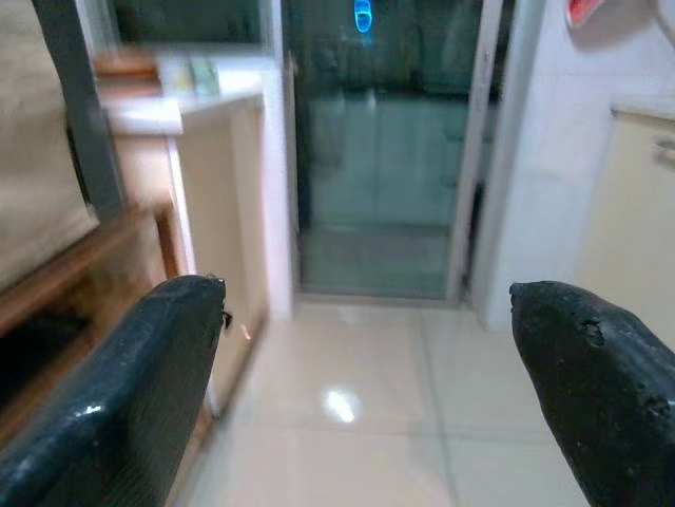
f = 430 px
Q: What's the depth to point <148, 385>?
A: 63 mm
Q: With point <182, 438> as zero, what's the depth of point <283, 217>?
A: 1229 mm
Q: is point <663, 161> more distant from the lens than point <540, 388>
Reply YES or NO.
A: YES
